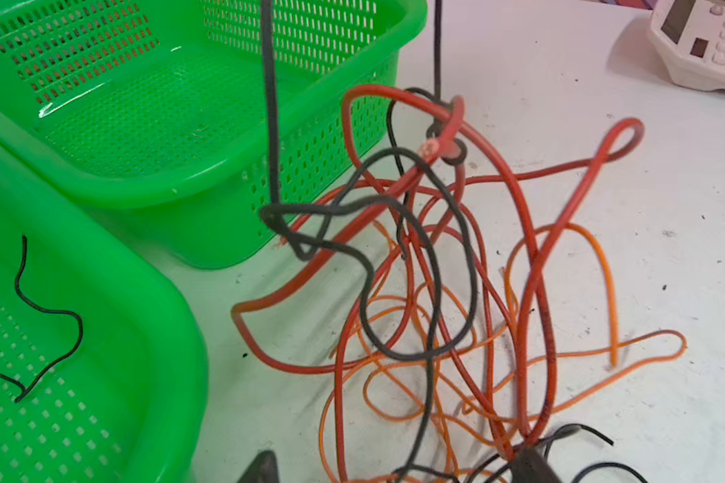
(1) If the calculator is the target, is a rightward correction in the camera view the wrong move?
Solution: no
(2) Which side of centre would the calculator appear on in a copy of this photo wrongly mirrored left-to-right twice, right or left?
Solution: right
